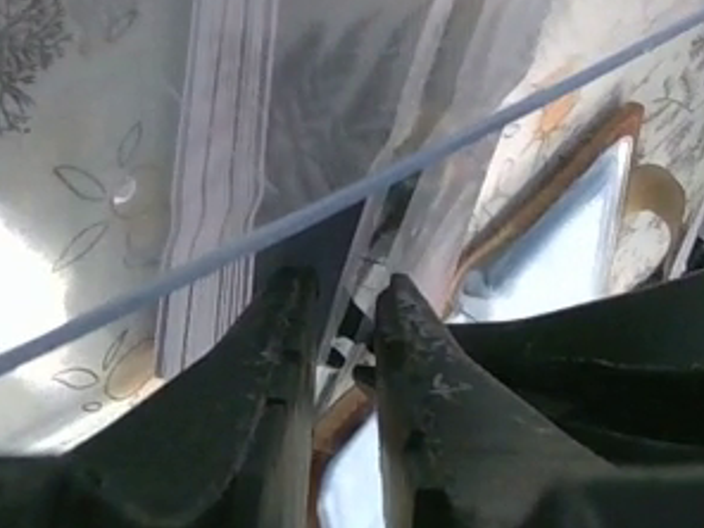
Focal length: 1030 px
Distance of the point at (474, 403) from the lens in cm?
9.6
Tell me the distance between the camera and the point at (640, 445). Report lengths in cm.
11.5
What's the depth to the point at (1, 110) in cm?
12.6
How far is it from the point at (640, 445) over to the point at (167, 15) in cm?
7.9
